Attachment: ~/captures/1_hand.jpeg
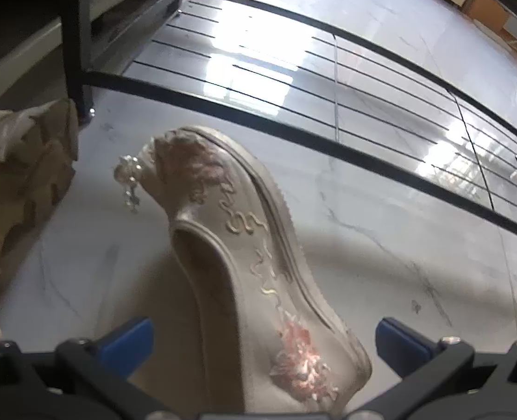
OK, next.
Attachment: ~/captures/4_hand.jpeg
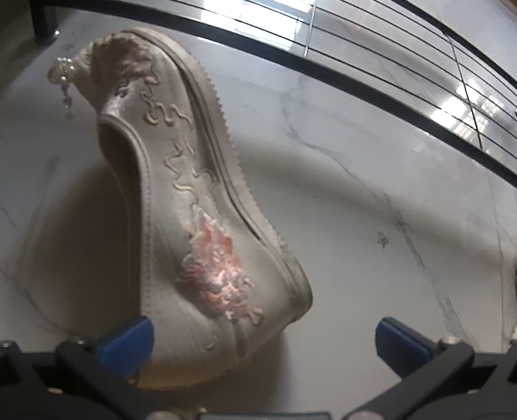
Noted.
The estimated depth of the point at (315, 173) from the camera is 29 cm.
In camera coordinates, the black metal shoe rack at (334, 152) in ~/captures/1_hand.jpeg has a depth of 32 cm.
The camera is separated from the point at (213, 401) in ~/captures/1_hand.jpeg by 20 cm.
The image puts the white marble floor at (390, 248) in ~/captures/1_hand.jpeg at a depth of 33 cm.
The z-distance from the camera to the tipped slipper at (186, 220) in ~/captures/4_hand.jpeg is 17 cm.
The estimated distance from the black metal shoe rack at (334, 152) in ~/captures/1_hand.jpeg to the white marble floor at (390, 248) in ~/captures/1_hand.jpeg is 11 cm.
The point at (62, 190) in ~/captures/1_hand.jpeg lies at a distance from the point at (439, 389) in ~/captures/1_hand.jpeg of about 29 cm.
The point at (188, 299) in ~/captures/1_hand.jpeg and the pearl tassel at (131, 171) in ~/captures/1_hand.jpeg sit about 10 cm from each other.
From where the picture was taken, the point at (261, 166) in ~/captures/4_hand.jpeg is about 28 cm away.
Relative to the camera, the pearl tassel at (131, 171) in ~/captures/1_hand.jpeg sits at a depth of 21 cm.
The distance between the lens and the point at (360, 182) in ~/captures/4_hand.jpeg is 30 cm.
